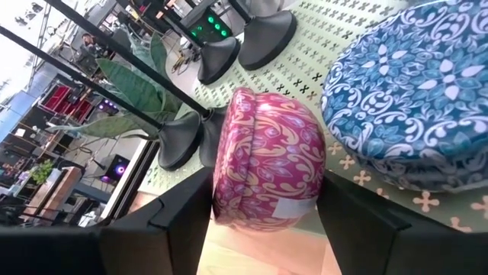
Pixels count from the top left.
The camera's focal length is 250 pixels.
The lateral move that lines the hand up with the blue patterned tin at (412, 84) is 4.1 centimetres to the right.
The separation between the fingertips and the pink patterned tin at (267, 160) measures 3.0 centimetres.
